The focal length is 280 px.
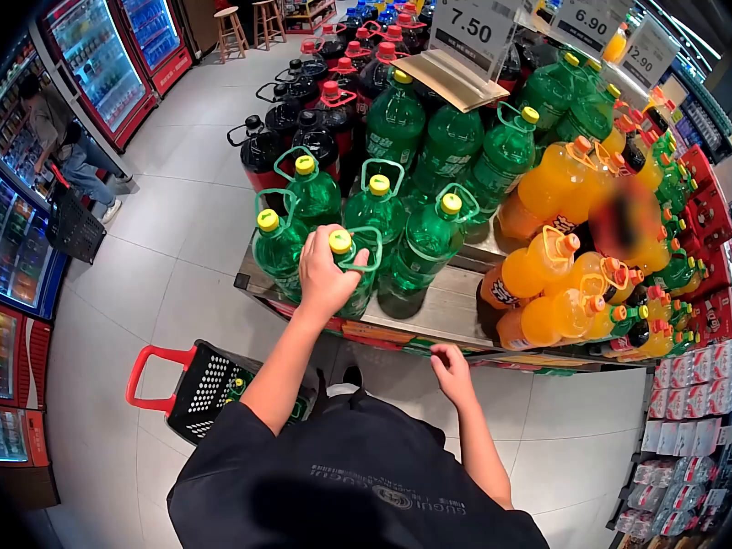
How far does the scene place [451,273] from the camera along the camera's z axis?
70.7 cm

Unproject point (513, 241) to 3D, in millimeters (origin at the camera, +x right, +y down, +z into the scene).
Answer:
(371, -84, 634)

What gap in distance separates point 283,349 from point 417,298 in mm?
396

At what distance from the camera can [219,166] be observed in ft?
5.44

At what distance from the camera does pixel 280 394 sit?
366mm

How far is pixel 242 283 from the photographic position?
66.4 cm

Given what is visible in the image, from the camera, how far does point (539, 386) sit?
142.3cm

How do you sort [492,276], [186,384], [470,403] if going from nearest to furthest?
[470,403], [492,276], [186,384]

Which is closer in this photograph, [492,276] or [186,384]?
[492,276]

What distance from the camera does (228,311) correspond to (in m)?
1.47

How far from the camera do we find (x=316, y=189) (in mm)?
482

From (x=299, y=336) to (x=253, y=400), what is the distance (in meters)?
0.13

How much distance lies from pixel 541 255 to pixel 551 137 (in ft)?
0.97

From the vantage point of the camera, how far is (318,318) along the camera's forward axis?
0.37 meters

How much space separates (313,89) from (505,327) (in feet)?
2.50

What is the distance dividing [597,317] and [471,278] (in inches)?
13.92

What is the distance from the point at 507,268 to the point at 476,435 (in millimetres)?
344

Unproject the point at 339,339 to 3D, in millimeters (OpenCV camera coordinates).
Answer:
(-136, 338, 1421)

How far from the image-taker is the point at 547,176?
421mm

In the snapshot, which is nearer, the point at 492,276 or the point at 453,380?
the point at 453,380

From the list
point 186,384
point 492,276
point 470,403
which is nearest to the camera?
point 470,403

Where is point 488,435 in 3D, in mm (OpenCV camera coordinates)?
(221, 300, 418)
